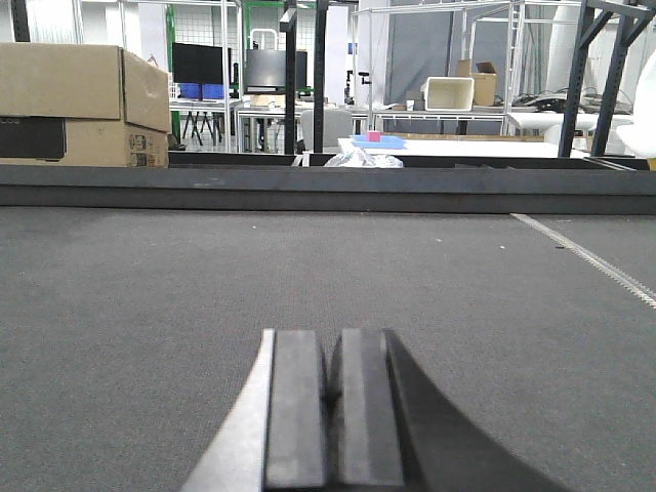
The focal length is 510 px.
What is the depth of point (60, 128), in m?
0.927
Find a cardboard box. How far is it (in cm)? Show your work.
Pixel: (94, 101)
Edge pixels: (82, 164), (86, 45)
Size in the image = sqrt((86 - 82)^2 + (164 - 45)^2) = 119 px
Actual size ≈ 20.9 cm
Distance from the camera = focal length * actual size / size in the image = 510 * 20.9 / 119 = 89.6 cm
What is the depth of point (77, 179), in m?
0.923
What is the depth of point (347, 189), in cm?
93.5
